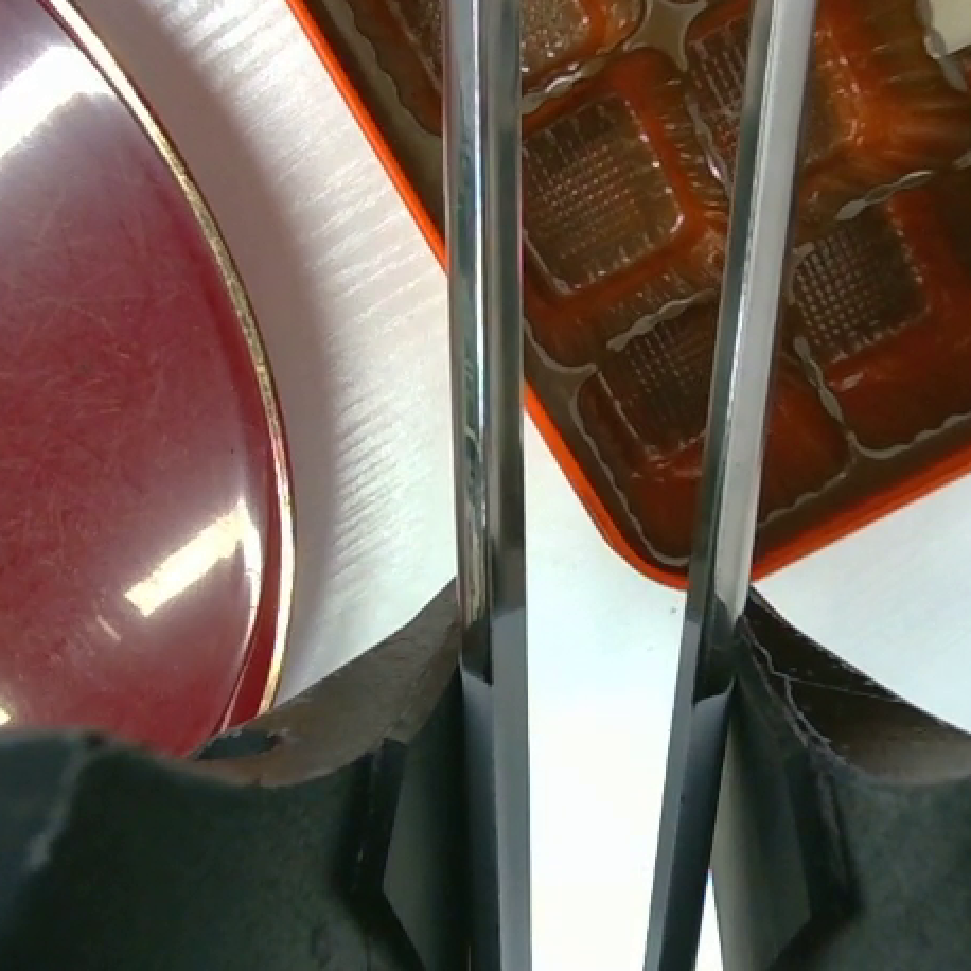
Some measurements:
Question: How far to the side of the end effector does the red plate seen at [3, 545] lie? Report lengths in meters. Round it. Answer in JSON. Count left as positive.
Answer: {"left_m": 0.14}

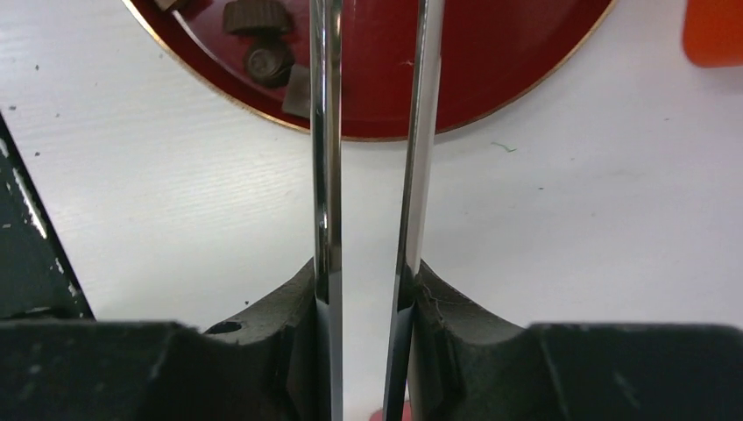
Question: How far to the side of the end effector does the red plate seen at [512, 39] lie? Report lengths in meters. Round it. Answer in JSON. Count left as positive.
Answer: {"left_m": -0.09}

